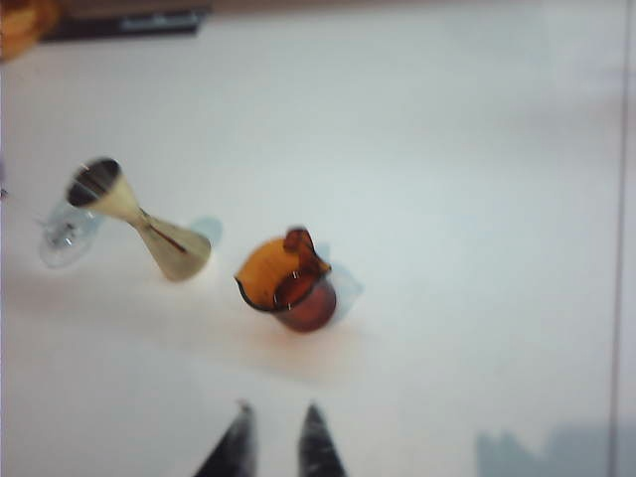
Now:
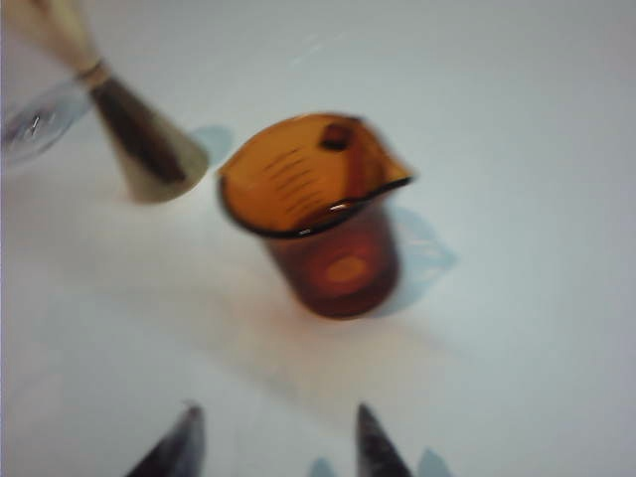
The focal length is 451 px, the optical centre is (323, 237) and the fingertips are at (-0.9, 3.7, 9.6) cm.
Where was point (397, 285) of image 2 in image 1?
[336, 308]
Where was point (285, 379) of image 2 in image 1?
[287, 370]
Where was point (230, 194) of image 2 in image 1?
[244, 289]
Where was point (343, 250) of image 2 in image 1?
[305, 305]
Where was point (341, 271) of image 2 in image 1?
[308, 315]
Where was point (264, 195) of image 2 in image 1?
[260, 281]
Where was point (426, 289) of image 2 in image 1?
[351, 307]
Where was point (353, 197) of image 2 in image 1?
[304, 266]
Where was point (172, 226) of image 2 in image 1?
[199, 293]
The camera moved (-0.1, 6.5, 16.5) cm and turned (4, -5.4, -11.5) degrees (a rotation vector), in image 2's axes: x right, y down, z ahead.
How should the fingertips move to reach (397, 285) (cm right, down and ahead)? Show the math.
Same point in image 1: (336, 308)
Lens distortion: small
Corrected for the turn = (336, 308) rotated by (-4, 5.4, 11.5) degrees = (361, 346)
Shift in y = 346 - 285 = 61 px
Pixels from centre = 346 - 237 = 109 px
Depth = (focal length * move down - pixels from centre * move ahead) / shift = (451 * 6.5 - 109 * 16.5) / 61 = (2931.5 - 1798.5) / 61 = 1133 / 61 = 18.6 cm
Right of the camera = (x - centre x) * depth / focal length = (397 - 323) * 18.6 / 451 = 3.1 cm
Down from the camera = (y - centre y) * depth / focal length = (285 - 237) * 18.6 / 451 = 2.0 cm
From the fingertips = (right, down, depth) - fingertips = (3.1, 2.0, 18.6) - (-0.9, 3.7, 9.6) = (4.0, -1.7, 9.0) cm
Between the fingers? no
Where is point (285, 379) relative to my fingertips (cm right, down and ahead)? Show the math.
Same point in image 1: (287, 370)
Lens distortion: small, but there's too little parallax to triangulate reliably
Depth by eye ~ 17.2 cm
Right of the camera = (x - centre x) * depth / focal length = (285 - 323) * 17.2 / 451 = -1.4 cm
Down from the camera = (y - centre y) * depth / focal length = (379 - 237) * 17.2 / 451 = 5.4 cm
From the fingertips = (right, down, depth) - fingertips = (-1.4, 5.4, 17.2) - (-0.9, 3.7, 9.6) = (-0.5, 1.7, 7.6) cm
Between the fingers? no
